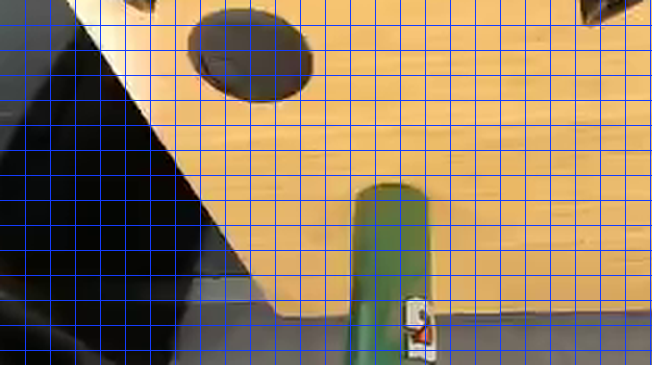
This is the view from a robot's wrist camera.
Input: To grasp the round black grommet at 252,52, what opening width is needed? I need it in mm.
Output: ~96 mm
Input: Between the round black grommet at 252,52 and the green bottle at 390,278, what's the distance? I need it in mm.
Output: ~226 mm
